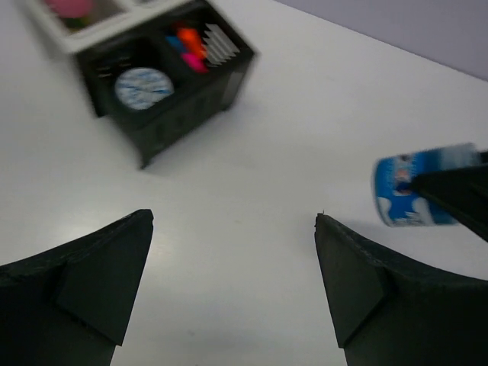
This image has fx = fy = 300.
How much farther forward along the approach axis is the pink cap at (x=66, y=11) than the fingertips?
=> around 0.267 m
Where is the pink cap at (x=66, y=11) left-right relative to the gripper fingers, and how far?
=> left 0.189 m
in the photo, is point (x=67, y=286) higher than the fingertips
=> no
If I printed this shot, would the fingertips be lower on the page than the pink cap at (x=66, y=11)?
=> yes
